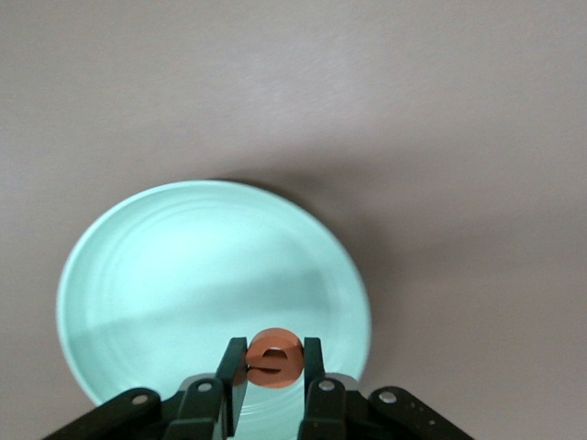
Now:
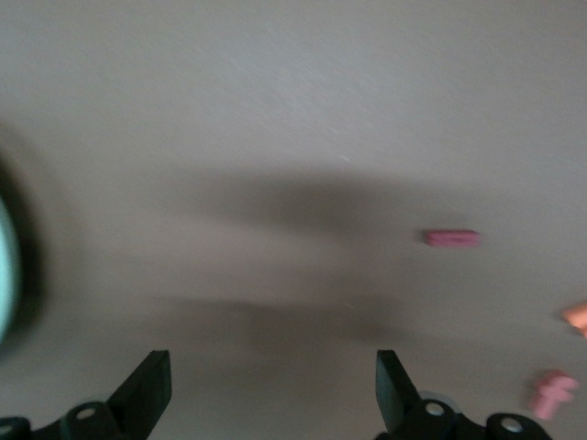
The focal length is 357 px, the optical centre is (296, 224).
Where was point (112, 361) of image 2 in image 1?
[441, 344]
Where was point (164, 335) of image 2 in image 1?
[485, 299]
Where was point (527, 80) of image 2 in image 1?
out of view
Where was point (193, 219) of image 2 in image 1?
[489, 180]
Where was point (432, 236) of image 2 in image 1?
out of view
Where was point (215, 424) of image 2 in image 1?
[552, 363]
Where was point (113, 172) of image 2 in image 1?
[403, 169]
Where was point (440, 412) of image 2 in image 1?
on the gripper
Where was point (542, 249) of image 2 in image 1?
out of view
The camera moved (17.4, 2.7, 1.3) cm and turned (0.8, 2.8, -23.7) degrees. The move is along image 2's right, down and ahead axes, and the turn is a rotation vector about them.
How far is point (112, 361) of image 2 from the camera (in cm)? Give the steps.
Match in image 1: (441, 344)
Lens distortion: small
With the camera's turn undone = (441, 344) rotated by (-0.8, -2.8, 23.7) degrees = (362, 392)
Shift in x = 362 - 112 = 250 px
Pixels from centre = 362 - 296 = 66 px
Depth = (focal length * move right - pixels from centre * move ahead) / shift = (357 * 17.4 - 66 * 1.3) / 250 = (6211.8 - 85.8) / 250 = 6126 / 250 = 24.5 cm
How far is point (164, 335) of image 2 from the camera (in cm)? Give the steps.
Match in image 1: (485, 299)
Lens distortion: small
With the camera's turn undone = (485, 299) rotated by (-0.8, -2.8, 23.7) degrees = (419, 367)
Shift in x = 419 - 164 = 255 px
Pixels from centre = 419 - 296 = 123 px
Depth = (focal length * move right - pixels from centre * move ahead) / shift = (357 * 17.4 - 123 * 1.3) / 255 = (6211.8 - 159.9) / 255 = 6051.9 / 255 = 23.7 cm
